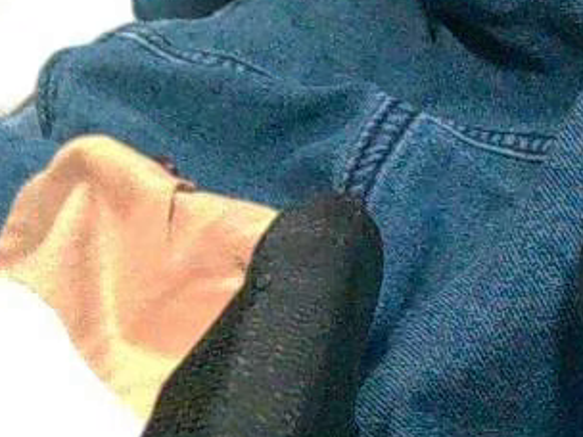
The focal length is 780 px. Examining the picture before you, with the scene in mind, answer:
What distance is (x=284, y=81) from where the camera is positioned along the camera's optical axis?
0.200m

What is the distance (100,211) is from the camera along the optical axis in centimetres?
17.6

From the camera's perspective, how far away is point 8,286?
170 millimetres

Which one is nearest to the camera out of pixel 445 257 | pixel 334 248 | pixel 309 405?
pixel 309 405

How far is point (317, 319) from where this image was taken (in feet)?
0.235

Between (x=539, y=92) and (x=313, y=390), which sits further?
(x=539, y=92)

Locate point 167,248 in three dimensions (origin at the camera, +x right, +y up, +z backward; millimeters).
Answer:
(-24, -6, -162)

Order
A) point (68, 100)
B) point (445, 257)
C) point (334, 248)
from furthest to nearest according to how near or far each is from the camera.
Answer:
1. point (68, 100)
2. point (445, 257)
3. point (334, 248)

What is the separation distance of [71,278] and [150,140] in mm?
53

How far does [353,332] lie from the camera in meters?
0.078

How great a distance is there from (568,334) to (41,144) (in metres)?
0.166

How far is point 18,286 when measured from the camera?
17.1 centimetres

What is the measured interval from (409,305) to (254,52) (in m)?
0.107

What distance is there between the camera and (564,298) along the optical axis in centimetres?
10.1

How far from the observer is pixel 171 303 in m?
0.157

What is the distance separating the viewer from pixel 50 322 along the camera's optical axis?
0.528ft

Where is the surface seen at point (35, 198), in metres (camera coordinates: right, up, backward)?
(-0.057, 0.005, -0.187)

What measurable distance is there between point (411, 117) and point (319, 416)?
0.112 metres

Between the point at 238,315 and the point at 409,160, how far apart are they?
9.3cm

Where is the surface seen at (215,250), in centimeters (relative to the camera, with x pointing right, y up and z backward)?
(-1.4, -0.6, -15.5)

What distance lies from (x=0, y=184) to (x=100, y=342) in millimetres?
75

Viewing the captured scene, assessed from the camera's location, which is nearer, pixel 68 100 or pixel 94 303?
pixel 94 303
